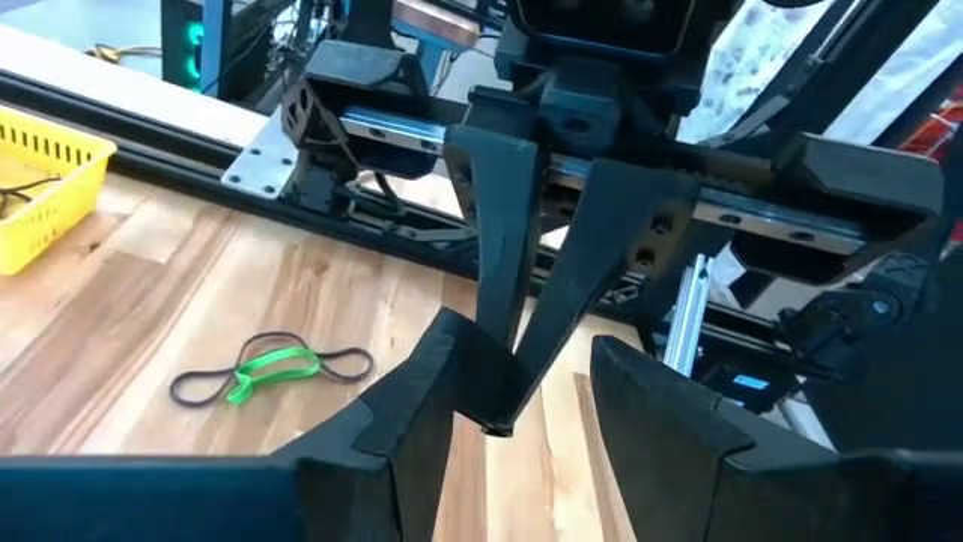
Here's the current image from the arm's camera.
> If we only count the gripper's forward direction, how far is the yellow basket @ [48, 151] from the fingertips in millimetres? Answer in JSON.
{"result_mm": 274}
> State the lateral offset of the yellow basket with respect to the gripper tips. (in millimetres) Answer in JSON. Positive means left.
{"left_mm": 338}
> The yellow basket - up or down from the gripper axis in the wrist image? Answer in JSON.
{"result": "up"}
